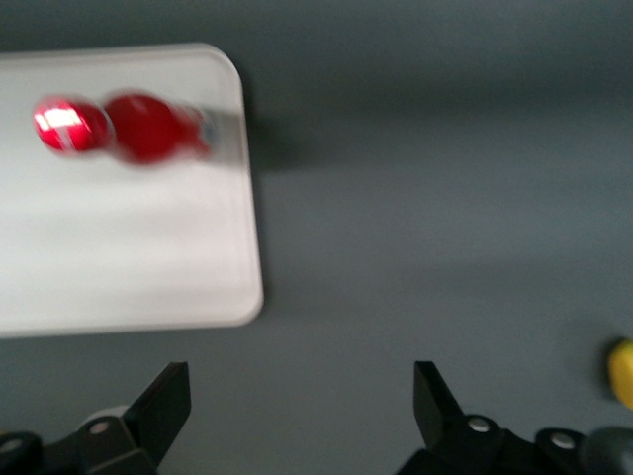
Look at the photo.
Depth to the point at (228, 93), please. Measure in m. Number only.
0.349
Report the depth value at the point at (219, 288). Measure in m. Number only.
0.392
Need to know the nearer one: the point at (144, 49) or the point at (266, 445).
point at (144, 49)
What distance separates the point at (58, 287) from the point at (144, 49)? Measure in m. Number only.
0.253
